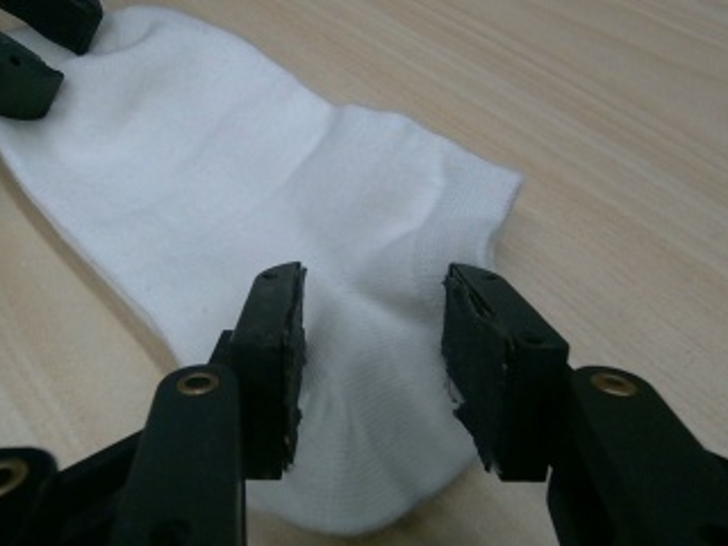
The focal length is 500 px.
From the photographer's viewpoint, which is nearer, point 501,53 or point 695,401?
point 695,401

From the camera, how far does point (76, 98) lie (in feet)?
0.48

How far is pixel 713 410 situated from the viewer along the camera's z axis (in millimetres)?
114

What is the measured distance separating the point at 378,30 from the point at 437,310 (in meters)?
0.12

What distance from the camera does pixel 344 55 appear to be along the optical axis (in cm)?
17.0

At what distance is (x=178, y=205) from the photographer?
12.8 centimetres

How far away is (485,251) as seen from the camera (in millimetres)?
105

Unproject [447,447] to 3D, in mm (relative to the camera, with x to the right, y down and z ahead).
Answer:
(15, 31, 90)

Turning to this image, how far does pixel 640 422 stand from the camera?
0.06 m

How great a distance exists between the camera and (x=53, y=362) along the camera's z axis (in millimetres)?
116

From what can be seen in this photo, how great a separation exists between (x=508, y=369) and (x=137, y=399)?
8.6 cm

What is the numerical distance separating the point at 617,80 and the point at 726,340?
0.09 metres

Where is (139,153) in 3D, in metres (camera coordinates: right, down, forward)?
(-0.065, -0.035, 0.140)

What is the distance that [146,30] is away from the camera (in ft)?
0.53

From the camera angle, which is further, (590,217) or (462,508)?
(590,217)

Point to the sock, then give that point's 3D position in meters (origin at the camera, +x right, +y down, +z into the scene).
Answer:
(226, 171), at (-0.038, -0.028, 0.134)

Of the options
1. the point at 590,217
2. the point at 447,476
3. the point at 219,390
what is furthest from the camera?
the point at 590,217

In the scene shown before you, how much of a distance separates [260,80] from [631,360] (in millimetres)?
130
